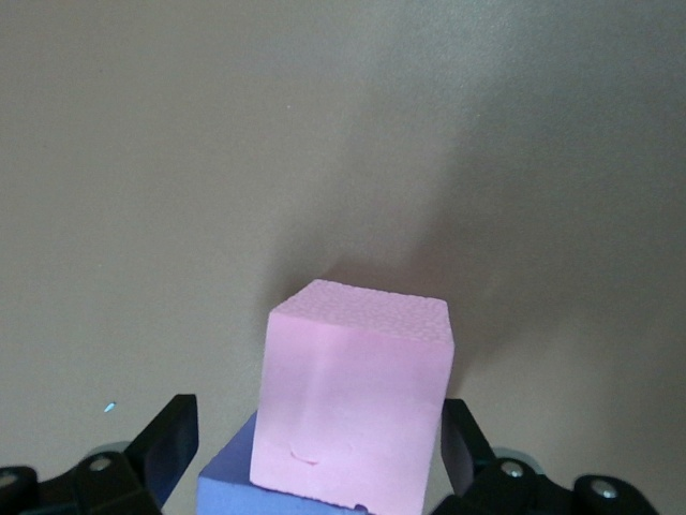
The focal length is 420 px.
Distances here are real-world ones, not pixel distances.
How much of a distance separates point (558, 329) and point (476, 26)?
13.2 centimetres

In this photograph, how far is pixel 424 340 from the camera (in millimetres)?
128

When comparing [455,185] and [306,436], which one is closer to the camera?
[306,436]

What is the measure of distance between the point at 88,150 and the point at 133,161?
0.085 ft

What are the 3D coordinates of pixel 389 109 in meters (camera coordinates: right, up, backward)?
(0.019, 0.066, -0.180)

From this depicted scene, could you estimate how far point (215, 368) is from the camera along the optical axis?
20.8 centimetres

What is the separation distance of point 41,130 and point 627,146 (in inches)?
10.80

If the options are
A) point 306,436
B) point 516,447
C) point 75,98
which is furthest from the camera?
point 75,98

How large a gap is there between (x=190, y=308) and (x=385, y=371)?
0.119 m

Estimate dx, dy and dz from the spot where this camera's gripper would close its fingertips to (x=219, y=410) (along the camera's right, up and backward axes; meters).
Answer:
(-0.054, -0.013, -0.046)

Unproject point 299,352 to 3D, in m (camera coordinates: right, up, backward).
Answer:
(-0.015, -0.029, -0.135)

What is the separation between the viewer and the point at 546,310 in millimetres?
177

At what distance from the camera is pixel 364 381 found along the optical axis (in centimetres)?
13.2

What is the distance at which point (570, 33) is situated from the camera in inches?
6.46

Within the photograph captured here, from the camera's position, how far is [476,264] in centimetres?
18.0

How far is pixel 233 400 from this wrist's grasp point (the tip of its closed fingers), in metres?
0.065

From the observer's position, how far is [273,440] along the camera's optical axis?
0.140 m

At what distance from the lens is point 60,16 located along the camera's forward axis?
20.3 centimetres

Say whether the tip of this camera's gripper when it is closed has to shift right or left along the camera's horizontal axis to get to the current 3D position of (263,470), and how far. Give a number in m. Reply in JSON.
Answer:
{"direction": "left", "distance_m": 0.018}

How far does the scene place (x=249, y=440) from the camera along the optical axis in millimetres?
173

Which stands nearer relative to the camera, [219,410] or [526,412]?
[526,412]

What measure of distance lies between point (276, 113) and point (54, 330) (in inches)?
6.62

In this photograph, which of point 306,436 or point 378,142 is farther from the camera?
point 378,142

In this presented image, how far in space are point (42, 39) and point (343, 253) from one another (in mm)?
186

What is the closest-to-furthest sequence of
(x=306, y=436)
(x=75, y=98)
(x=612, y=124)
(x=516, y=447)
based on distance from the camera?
1. (x=306, y=436)
2. (x=612, y=124)
3. (x=516, y=447)
4. (x=75, y=98)

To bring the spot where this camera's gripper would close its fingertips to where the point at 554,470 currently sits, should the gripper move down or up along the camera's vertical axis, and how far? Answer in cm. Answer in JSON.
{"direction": "down", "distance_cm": 3.0}

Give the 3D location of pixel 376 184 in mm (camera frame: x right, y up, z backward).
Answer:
(13, 35, -184)
